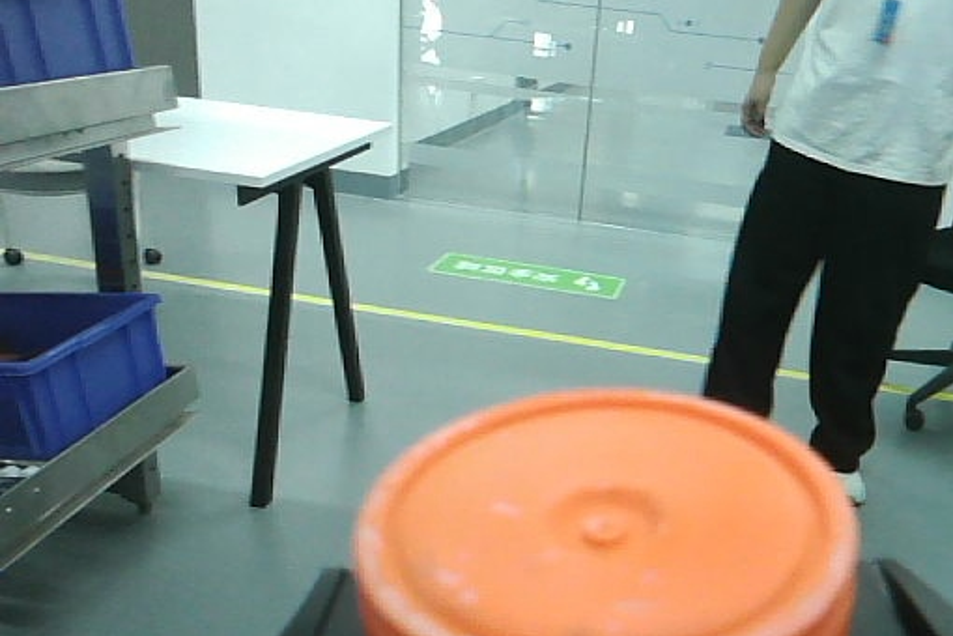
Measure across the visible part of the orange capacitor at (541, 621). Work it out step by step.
Actual size ≈ 4.0 cm
Edges: (363, 621), (851, 621)
Size in the image = 851 − 363 = 488 px
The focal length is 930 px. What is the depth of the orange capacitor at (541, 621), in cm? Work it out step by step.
Depth = focal length × actual size / size in the image = 930 × 4.0 / 488 = 7.6 cm
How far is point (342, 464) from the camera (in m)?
2.131
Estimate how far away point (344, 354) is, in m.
2.316
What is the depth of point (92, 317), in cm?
160.7
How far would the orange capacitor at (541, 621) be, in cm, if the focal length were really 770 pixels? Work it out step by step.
Depth = focal length × actual size / size in the image = 770 × 4.0 / 488 = 6.3 cm
